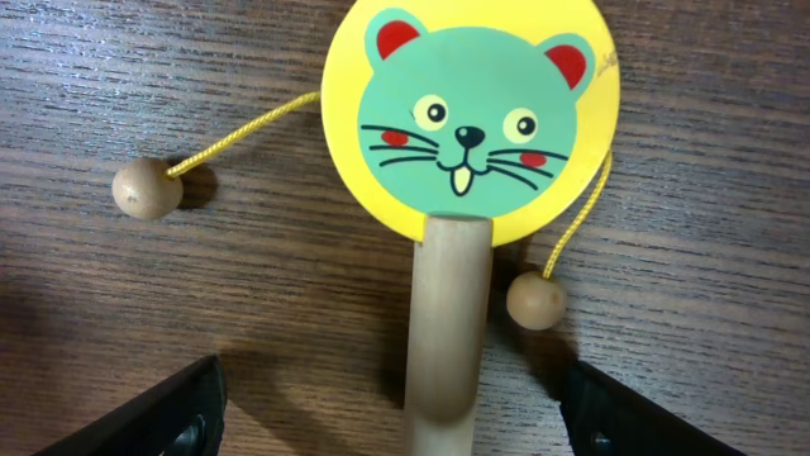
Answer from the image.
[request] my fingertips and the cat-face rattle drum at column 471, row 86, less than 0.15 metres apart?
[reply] yes
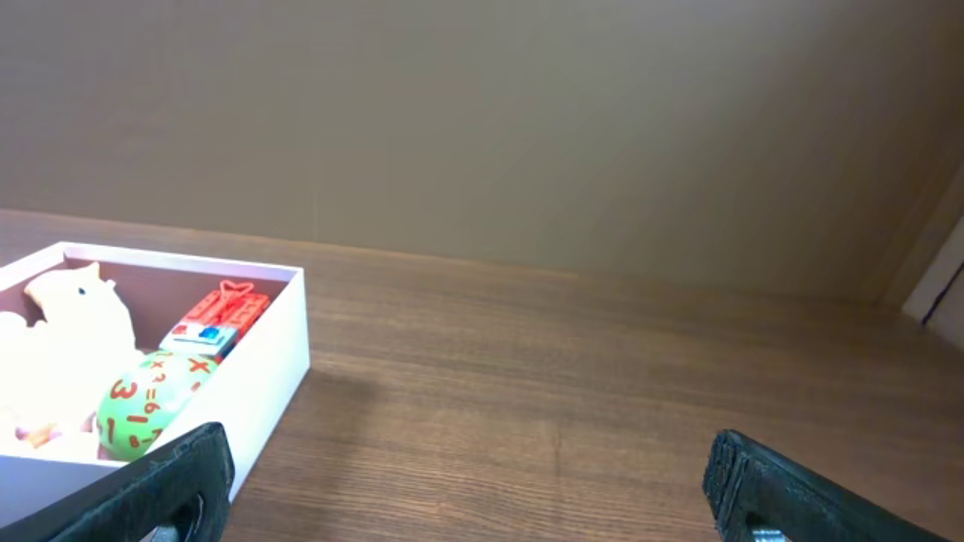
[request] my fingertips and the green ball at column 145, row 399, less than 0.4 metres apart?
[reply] yes
